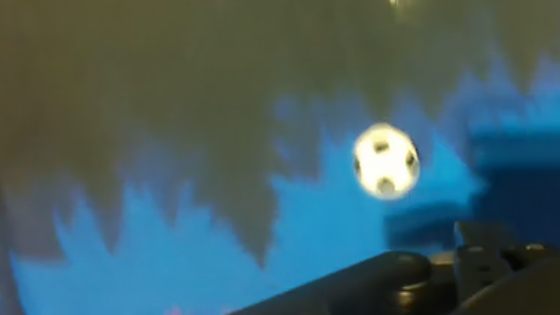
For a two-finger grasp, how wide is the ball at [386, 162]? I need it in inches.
1.4 in
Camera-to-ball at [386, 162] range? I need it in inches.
14.0 in
